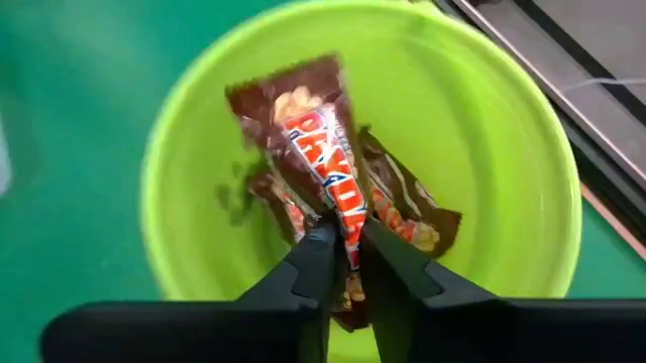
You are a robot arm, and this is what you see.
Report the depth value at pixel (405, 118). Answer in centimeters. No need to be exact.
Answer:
About 18 centimeters from the camera.
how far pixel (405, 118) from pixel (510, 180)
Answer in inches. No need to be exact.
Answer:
~3 inches
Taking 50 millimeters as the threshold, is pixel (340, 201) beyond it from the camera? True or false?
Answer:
True
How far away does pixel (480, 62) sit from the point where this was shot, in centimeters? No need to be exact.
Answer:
Depth: 13 centimeters.
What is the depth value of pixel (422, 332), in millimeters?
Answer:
60 millimeters.
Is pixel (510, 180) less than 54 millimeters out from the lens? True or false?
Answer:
False
